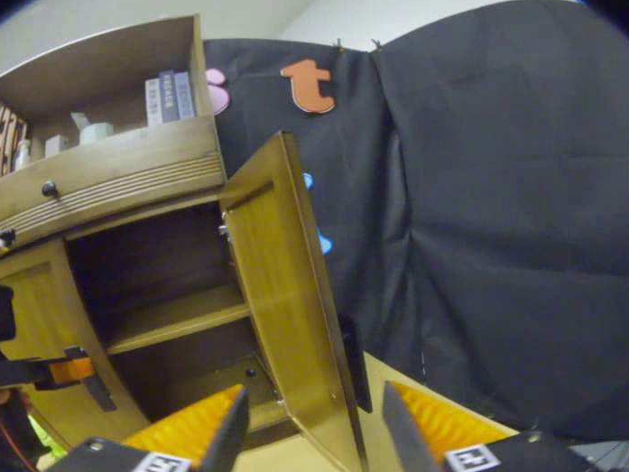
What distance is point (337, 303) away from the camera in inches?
37.42

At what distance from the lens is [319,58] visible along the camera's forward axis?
114.5 cm

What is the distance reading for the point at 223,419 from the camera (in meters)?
0.090

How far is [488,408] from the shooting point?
818 millimetres

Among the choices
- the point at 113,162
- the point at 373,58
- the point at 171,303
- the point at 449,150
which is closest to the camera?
the point at 113,162

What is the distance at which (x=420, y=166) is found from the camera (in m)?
1.044

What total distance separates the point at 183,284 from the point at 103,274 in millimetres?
223

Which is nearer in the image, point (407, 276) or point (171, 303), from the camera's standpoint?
point (171, 303)

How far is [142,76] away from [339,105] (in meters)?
0.778

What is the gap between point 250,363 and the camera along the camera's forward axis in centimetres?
72.3

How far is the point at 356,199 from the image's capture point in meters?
1.026

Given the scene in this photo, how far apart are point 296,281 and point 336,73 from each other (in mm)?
1286

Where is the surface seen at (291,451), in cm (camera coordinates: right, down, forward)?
(-4.7, 50.4, 44.6)

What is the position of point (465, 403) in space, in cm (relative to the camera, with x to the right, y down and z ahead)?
(64.9, 77.5, 91.1)

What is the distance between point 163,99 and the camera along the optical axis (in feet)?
2.048

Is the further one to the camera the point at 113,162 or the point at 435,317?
the point at 435,317

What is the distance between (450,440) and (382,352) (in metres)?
1.040

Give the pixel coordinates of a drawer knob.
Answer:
[49,188]
